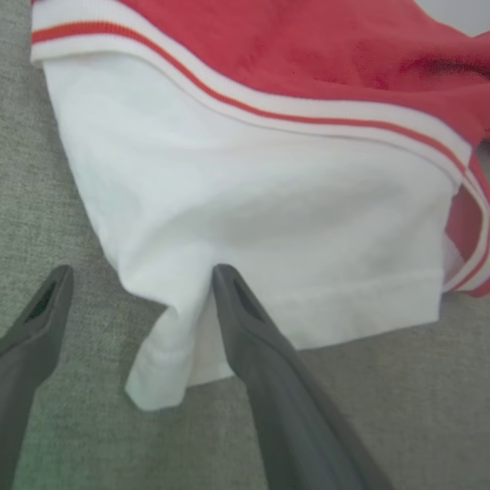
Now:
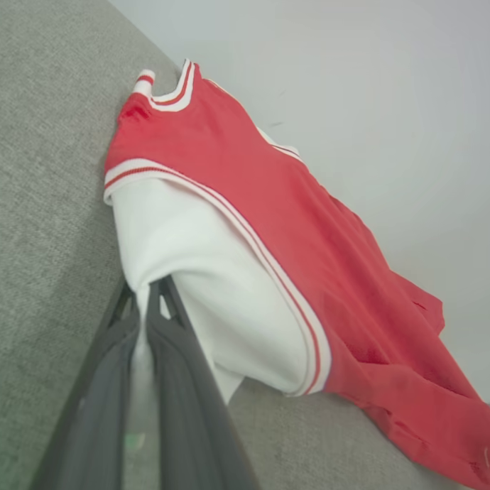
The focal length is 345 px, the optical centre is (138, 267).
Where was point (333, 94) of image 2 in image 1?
out of view
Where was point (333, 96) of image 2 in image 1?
out of view
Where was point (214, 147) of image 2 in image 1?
out of view
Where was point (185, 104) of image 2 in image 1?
out of view
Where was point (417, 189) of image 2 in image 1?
out of view
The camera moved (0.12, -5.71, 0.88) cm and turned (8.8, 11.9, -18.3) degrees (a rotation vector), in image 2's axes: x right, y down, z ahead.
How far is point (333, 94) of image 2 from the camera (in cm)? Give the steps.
Same point in image 1: out of view, so can't triangulate
Depth by eye ≈ 48.8 cm
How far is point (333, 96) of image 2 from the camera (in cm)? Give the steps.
Same point in image 1: out of view, so can't triangulate
Depth by eye ≈ 49.1 cm
